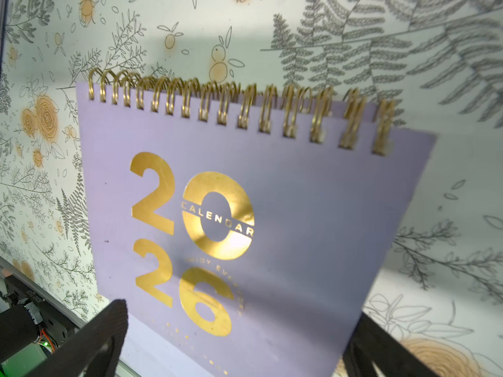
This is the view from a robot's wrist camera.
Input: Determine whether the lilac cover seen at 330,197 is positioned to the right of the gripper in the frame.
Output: yes
